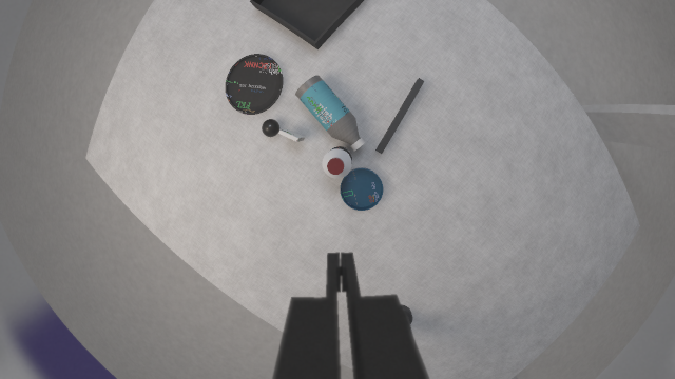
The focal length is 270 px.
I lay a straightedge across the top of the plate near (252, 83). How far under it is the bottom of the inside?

8 millimetres

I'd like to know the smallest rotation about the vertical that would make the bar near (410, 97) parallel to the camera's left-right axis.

60°

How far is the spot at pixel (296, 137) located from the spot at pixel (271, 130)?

70 millimetres

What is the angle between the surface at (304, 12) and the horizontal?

0°

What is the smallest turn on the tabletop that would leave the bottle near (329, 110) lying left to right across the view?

50°

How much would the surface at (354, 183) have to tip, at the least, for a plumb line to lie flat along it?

90°

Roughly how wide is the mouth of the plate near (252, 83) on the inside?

134 millimetres

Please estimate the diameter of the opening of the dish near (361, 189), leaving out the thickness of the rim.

90 millimetres

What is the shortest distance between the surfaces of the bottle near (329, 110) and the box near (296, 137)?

47 millimetres

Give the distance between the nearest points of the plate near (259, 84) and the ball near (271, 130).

23 millimetres

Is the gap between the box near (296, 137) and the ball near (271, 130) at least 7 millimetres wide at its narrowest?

Yes

